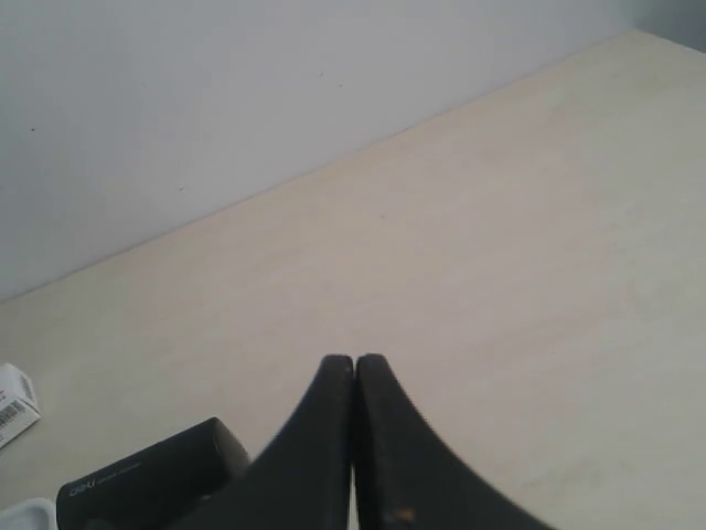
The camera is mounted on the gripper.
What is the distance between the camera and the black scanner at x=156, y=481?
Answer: approx. 29.9 cm
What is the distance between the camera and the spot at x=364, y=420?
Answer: approx. 9.2 cm
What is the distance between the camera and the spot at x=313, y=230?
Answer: approx. 54.0 cm
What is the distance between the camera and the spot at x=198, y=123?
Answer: approx. 56.8 cm
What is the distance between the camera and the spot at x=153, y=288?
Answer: approx. 55.9 cm
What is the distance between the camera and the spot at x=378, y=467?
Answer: approx. 7.5 cm
